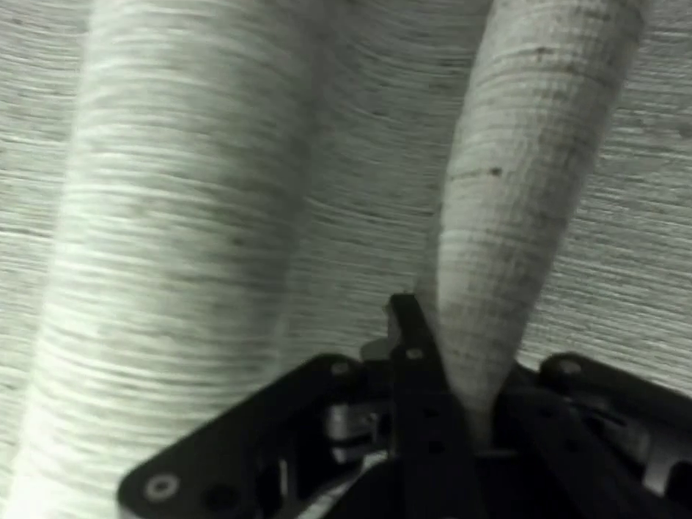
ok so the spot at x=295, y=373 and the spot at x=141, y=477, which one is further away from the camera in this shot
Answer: the spot at x=295, y=373
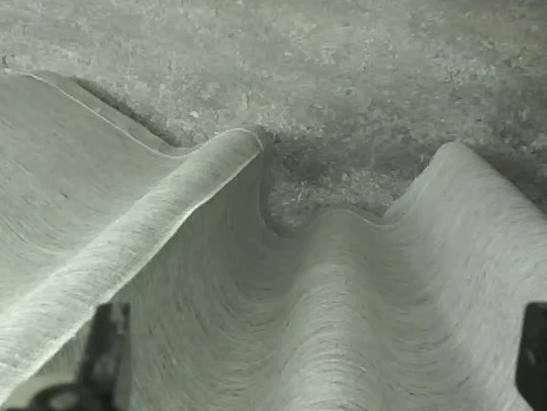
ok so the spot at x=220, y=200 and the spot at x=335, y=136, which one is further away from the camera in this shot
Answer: the spot at x=335, y=136
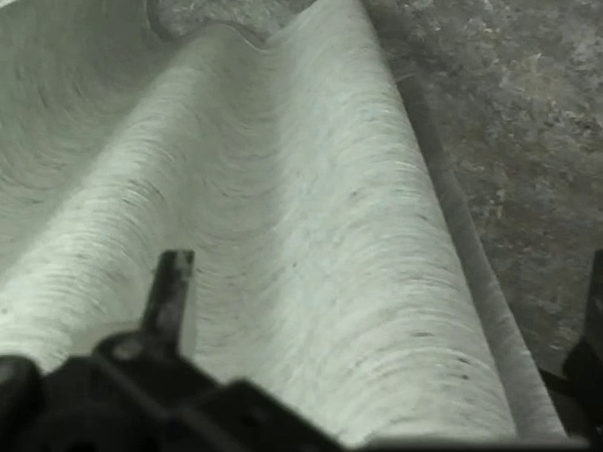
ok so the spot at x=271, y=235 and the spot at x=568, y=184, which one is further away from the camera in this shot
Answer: the spot at x=568, y=184
